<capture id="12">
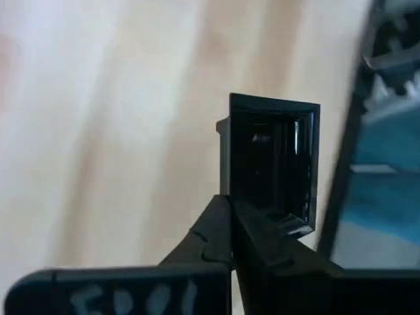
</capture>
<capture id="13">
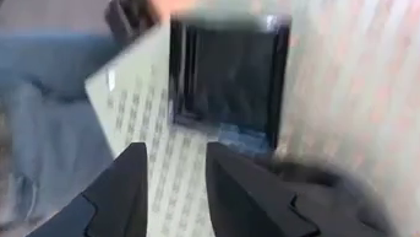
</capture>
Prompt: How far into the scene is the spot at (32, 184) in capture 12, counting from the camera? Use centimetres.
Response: 14.9

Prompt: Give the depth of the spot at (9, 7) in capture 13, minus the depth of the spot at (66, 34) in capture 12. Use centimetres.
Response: 176.3

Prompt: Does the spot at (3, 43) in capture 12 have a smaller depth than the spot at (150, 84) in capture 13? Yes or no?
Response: yes

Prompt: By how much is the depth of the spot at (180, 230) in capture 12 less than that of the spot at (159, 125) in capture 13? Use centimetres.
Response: 7.7

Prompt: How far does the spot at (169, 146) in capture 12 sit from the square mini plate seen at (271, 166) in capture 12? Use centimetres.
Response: 7.3

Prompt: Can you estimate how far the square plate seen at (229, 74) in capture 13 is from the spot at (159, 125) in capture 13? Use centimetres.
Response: 7.3

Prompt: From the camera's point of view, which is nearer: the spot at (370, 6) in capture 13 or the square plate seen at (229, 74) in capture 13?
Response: spot at (370, 6) in capture 13

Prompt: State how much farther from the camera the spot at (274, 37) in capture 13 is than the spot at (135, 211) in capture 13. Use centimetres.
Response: 11.9

